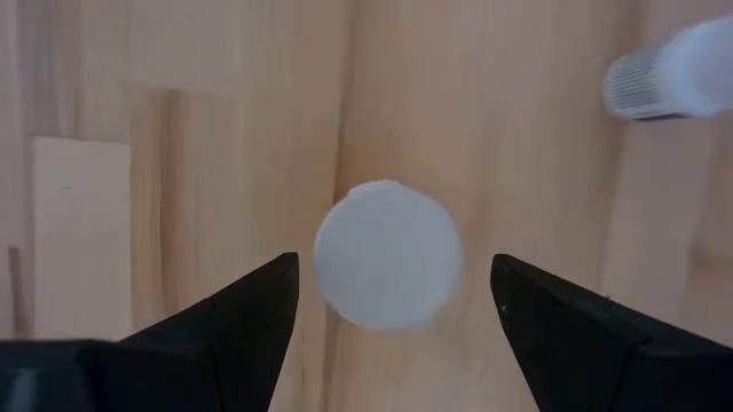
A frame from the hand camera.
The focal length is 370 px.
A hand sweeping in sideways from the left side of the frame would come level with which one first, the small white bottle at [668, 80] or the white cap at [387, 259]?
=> the white cap
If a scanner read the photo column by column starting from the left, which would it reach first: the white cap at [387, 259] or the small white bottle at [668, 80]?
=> the white cap
